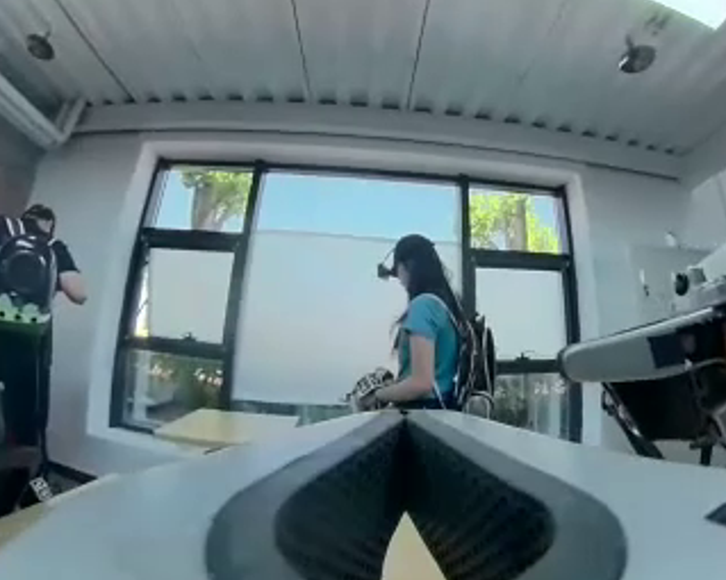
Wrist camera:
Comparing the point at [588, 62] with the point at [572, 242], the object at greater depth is the point at [572, 242].
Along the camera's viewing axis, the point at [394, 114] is 2.40m out.
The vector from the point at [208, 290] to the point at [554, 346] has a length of 2.81m.
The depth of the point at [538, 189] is 2.76m.
